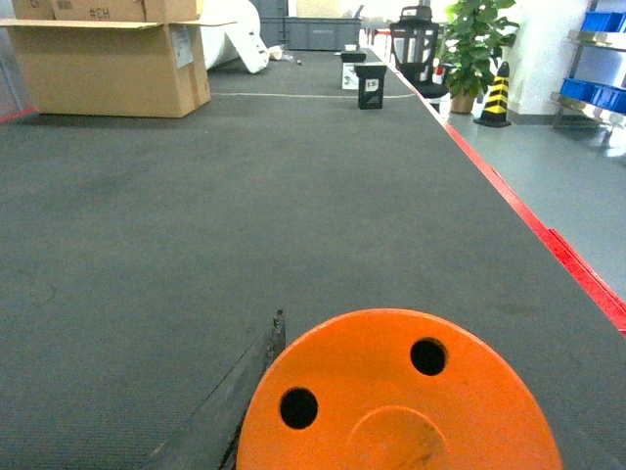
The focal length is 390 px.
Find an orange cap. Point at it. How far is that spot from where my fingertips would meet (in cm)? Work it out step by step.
Where the fingertips would meet: pixel (354, 333), depth ≈ 10.1 cm
Orange cap: pixel (395, 396), depth ≈ 7.0 cm
Ahead = object depth - fingertip depth = 7.0 - 10.1 = -3.1 cm
Right of the fingertips ≈ 0.5 cm
Down from the fingertips ≈ 0.4 cm
Distance = √(ahead² + right² + down²) = √((-3.1)² + 0.5² + 0.4²) = 3.2 cm
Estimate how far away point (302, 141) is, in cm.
99.0
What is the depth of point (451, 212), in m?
0.664
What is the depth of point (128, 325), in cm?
41.9
